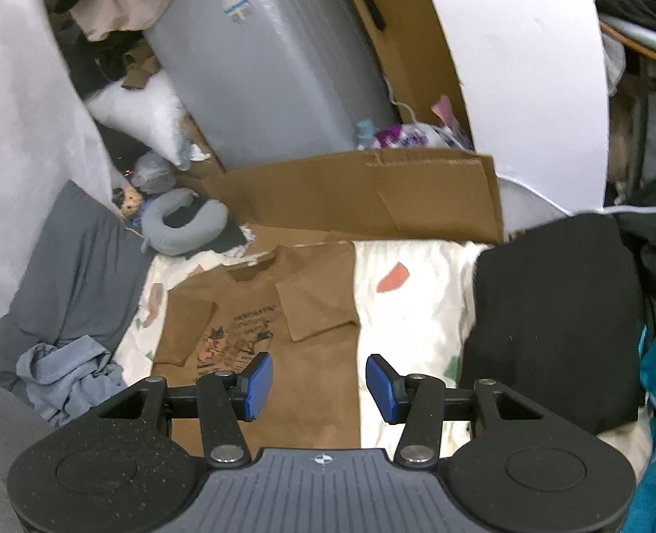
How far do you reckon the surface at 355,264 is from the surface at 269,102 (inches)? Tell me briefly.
Roughly 17.8 in.
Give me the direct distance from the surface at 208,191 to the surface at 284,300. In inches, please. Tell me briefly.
Close to 21.7 in.
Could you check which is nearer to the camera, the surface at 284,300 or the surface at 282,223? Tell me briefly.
The surface at 284,300 is in front.
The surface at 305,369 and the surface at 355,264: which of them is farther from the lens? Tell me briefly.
The farther one is the surface at 355,264.
